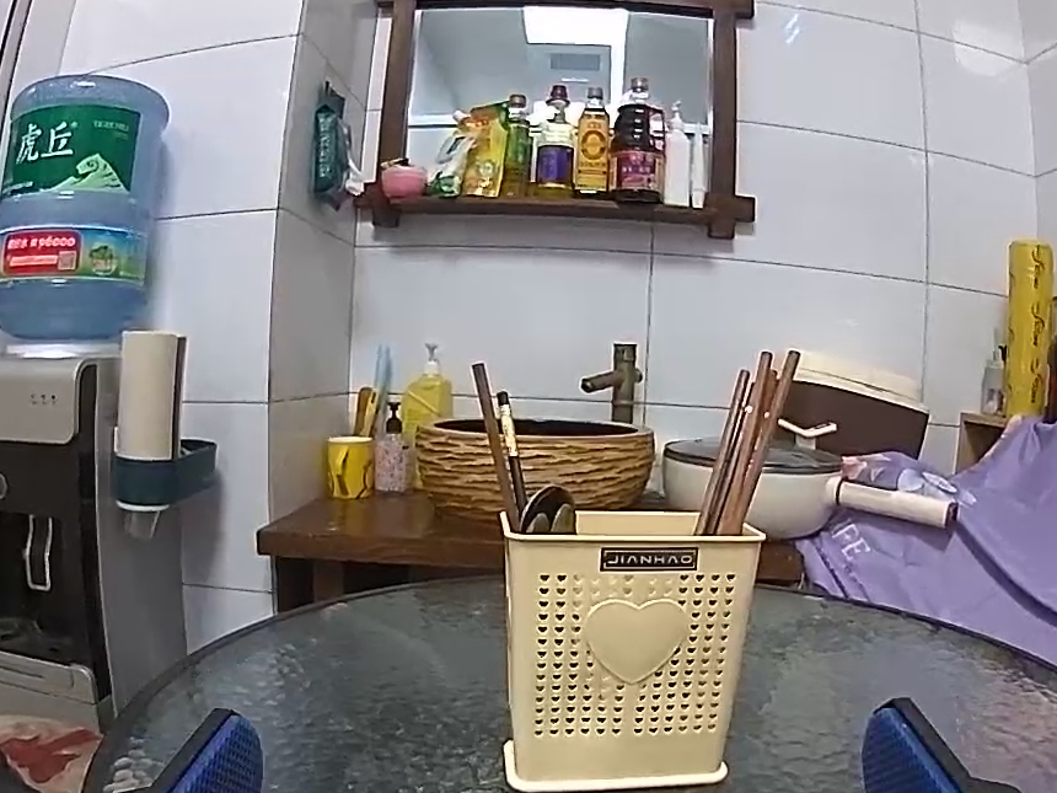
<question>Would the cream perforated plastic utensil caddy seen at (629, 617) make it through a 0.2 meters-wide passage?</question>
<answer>yes</answer>
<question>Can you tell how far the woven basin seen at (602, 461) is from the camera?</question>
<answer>about 109.8 centimeters</answer>
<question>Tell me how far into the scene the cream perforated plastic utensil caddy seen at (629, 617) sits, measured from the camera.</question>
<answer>about 40.5 centimeters</answer>
